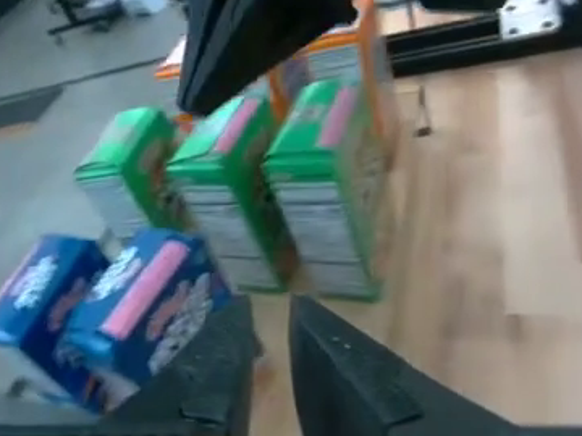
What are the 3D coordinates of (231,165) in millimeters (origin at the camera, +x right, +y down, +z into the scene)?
(-35, -30, 304)

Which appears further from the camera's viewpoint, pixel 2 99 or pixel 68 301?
pixel 2 99

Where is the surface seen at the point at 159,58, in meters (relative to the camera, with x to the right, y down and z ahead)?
(-0.851, -1.023, 3.296)

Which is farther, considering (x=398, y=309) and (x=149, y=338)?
(x=398, y=309)

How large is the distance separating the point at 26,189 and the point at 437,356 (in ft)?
8.89

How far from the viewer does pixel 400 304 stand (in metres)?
0.40

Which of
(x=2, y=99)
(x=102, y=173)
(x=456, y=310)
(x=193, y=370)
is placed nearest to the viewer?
(x=193, y=370)

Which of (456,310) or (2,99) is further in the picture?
(2,99)

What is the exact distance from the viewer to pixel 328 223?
303 mm

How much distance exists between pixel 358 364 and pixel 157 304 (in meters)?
0.18

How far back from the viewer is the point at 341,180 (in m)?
0.28

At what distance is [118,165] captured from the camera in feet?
1.09

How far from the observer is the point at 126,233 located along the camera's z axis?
1.216ft

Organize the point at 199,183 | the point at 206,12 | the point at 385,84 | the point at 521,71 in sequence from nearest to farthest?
the point at 206,12
the point at 199,183
the point at 385,84
the point at 521,71

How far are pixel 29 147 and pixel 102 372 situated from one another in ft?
10.30

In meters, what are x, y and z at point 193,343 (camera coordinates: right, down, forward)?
(-0.015, 0.020, 0.080)

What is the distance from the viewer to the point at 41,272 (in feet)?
0.87

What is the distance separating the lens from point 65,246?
0.28 metres

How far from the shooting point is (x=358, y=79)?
0.38 meters

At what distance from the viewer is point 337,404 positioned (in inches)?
2.91

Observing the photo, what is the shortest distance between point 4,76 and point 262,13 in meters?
4.72

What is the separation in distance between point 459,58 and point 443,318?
0.33 meters

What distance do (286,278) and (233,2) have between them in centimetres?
21.0
